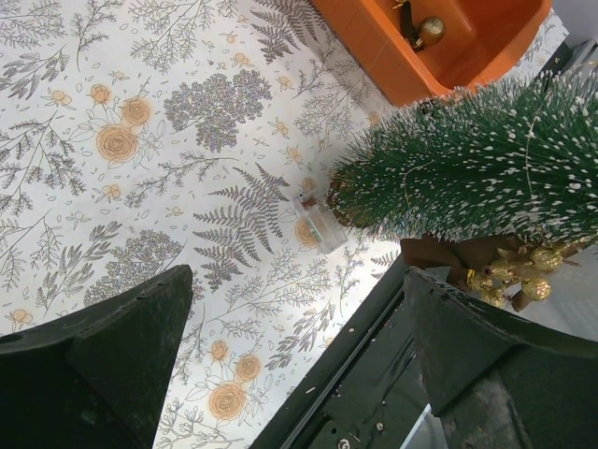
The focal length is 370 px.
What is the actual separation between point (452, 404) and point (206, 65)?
434 mm

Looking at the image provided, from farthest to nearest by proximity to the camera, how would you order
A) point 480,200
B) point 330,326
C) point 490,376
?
point 330,326 > point 480,200 > point 490,376

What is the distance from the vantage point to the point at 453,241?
0.213 m

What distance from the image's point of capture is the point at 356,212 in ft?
1.211

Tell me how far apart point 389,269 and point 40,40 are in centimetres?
47.4

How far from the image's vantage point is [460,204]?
0.192 metres

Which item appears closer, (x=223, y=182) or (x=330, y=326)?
(x=223, y=182)

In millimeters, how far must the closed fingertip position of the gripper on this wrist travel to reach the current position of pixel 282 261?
289

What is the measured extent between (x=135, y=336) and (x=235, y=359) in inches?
13.03

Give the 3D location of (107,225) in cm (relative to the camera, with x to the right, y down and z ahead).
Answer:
(-20.0, -0.2, 37.5)

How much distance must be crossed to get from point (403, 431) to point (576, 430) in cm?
47.2

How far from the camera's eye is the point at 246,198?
0.429m

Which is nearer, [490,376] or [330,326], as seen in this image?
[490,376]

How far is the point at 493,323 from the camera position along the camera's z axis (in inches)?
3.43

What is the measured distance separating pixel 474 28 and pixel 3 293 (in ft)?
2.325

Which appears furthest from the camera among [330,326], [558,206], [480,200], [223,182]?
[330,326]

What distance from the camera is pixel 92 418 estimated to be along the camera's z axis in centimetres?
7.9

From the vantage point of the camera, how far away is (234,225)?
1.381 ft

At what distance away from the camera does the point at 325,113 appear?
47.6 cm

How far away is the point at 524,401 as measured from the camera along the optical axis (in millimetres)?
69

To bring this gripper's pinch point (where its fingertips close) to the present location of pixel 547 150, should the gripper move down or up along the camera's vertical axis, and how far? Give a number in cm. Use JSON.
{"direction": "up", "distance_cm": 5.1}

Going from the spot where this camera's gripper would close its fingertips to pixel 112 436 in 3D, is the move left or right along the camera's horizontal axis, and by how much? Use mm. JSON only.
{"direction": "left", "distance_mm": 44}

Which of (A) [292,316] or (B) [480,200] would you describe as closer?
(B) [480,200]

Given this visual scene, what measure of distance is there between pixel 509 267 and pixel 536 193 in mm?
60

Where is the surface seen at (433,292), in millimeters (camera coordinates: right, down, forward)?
(43, 21, 117)

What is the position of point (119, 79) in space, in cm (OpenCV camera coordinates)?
(-19.7, -16.1, 39.3)

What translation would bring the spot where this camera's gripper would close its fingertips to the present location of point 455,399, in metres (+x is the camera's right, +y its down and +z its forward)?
(0.045, 0.028, -0.050)
